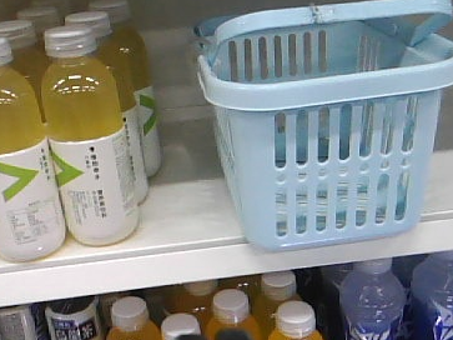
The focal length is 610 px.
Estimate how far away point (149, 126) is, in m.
0.645
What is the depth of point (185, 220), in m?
0.587
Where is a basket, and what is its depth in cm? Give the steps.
Location: (325, 171)
Edge pixels: (325, 5), (350, 241)
Size in the image = √((350 − 325)² + (241 − 5)²) = 237 px
Actual size ≈ 19.2 cm
Depth = focal length × actual size / size in the image = 610 × 19.2 / 237 = 49.4 cm
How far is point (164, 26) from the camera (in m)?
0.802
